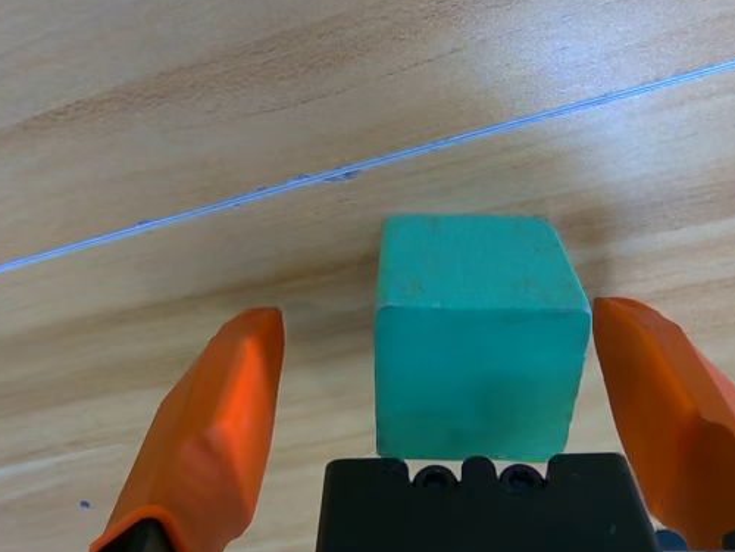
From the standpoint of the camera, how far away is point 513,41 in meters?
0.12

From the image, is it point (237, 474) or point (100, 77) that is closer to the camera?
point (237, 474)

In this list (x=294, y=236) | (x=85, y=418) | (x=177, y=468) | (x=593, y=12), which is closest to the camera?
(x=177, y=468)

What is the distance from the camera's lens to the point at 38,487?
200 millimetres

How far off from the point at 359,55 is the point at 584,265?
7.4 cm

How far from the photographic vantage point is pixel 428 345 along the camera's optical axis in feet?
0.35

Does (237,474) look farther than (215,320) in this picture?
No

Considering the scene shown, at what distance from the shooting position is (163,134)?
0.13 m

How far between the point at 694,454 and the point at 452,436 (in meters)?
0.04

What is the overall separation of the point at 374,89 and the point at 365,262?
0.140 ft

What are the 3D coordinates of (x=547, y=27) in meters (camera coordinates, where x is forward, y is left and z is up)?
(0.115, -0.036, 0.050)

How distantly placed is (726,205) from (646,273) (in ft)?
0.08

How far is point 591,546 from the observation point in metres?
0.07

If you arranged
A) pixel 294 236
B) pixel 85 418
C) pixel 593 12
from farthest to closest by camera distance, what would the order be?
pixel 85 418, pixel 294 236, pixel 593 12

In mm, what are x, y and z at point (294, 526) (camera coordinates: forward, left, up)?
(203, 25, -88)

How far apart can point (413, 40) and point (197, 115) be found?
5.0 cm

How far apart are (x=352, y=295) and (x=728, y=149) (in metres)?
0.10

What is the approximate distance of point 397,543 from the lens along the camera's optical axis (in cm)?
6.8

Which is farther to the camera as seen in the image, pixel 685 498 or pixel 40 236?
pixel 40 236

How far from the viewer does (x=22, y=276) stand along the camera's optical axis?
0.16 meters

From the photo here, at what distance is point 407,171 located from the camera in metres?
0.13

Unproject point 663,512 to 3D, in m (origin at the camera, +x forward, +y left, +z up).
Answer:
(0.098, -0.053, -0.042)

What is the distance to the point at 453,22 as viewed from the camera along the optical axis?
4.59 inches
